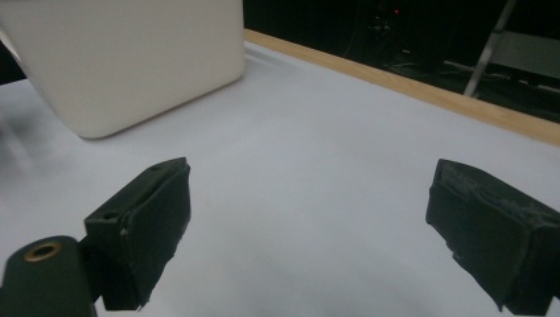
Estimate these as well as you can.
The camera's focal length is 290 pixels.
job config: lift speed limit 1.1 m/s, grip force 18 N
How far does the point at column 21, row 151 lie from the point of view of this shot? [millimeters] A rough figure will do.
Around 310 millimeters
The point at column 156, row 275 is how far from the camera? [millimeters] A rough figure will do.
Around 72 millimeters
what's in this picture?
A wrist-camera view of an open dark gripper over a white table, with an off-white container at the upper left and a dark background behind.
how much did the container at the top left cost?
Can't tell from a photo.
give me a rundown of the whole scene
Two dark gripper fingers reach in from the lower left and lower right over a white tabletop with a wooden edge. A whitish container sits at the upper left, and the space between the fingers is empty. Beyond the table it's dark, with a small red light visible.
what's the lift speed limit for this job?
The lift speed limit is 1.1 m/s.
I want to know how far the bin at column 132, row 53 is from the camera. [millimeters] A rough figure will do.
Around 291 millimeters
